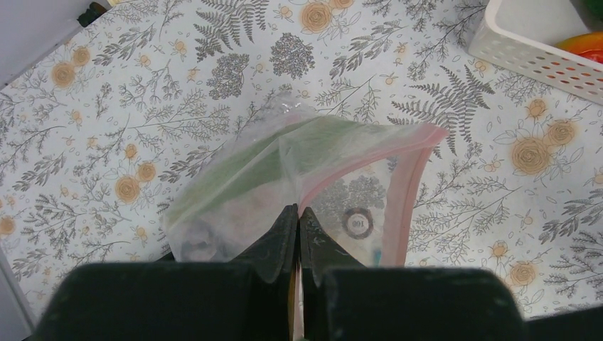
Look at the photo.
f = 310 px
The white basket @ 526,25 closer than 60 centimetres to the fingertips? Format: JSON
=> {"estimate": true}
